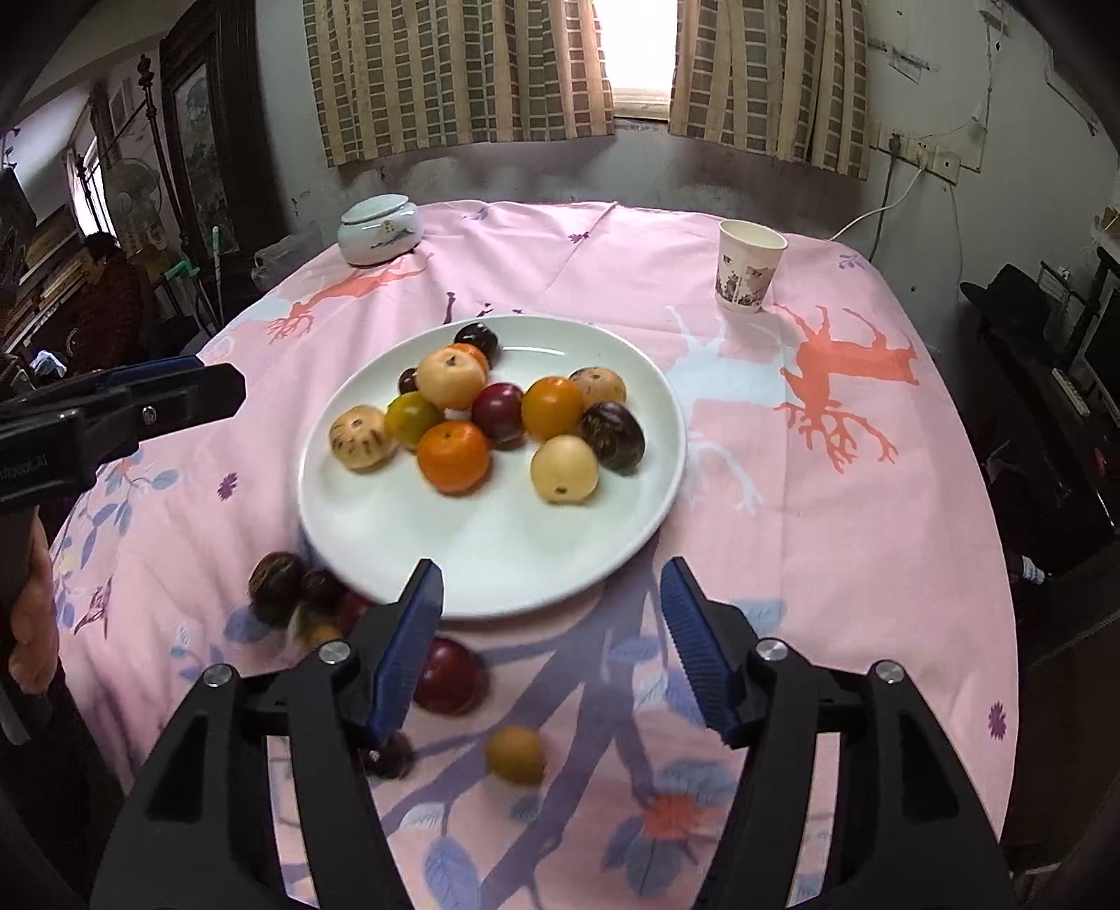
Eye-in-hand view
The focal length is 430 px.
Question: Let me know the depth of the paper cup. Use millimeters.
Answer: 340

Question: In this picture, how far from the camera is the white ceramic jar? Use millimeters.
Answer: 518

Question: I'd like to know the distance between the pink cloth at column 834, row 509 and the dark purple-brown round fruit at column 495, row 412. Use millimeters.
Answer: 229

Question: Ignore everything else; how wide is the dark purple-brown round fruit at column 495, row 412? Use millimeters.
Answer: 32

Question: What distance separates the pink cloth from the camera? Use millimeters.
Answer: 235

Question: Next, the distance between the white ceramic jar at column 379, row 229 and the paper cup at column 752, row 250. Use millimeters.
Answer: 491

